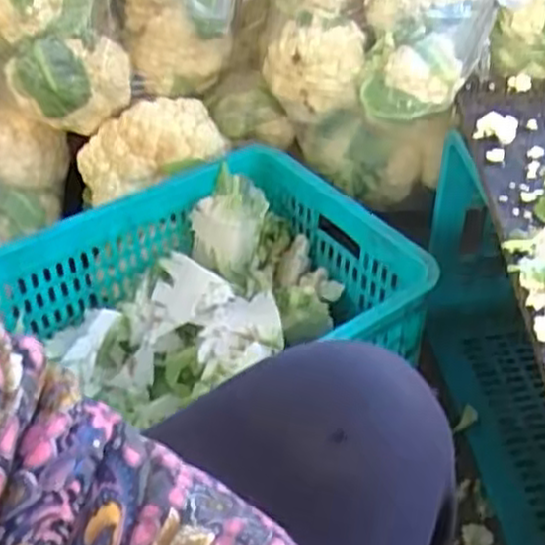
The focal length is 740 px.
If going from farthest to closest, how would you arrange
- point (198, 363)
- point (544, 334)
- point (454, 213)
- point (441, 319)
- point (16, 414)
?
1. point (441, 319)
2. point (454, 213)
3. point (198, 363)
4. point (544, 334)
5. point (16, 414)

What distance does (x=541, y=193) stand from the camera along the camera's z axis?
2.442 feet

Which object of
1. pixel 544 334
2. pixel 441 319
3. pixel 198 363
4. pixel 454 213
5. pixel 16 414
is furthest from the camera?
pixel 441 319

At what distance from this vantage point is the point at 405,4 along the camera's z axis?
35.14 inches

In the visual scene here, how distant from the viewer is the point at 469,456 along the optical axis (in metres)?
0.96

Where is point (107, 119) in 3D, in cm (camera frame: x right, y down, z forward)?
(-23.4, -21.6, 103.4)

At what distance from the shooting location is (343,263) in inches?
36.62

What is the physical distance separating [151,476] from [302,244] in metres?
0.67

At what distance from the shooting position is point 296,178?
0.96 meters

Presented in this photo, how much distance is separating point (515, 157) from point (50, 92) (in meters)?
0.58

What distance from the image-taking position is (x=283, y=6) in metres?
0.99

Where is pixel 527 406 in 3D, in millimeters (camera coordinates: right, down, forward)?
(332, 172, 987)

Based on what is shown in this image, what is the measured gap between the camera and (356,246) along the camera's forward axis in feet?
2.95

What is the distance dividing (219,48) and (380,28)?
21.4 centimetres

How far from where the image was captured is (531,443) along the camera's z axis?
37.10 inches

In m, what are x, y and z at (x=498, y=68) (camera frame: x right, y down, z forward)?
(0.305, -0.276, 0.986)

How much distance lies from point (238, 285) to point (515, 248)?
36.6cm

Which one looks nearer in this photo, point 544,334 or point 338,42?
point 544,334

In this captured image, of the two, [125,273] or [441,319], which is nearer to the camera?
[125,273]

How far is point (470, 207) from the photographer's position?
3.140 feet

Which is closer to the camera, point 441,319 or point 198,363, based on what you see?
point 198,363

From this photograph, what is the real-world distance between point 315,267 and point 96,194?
31.6cm

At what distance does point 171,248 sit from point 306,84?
0.28 meters
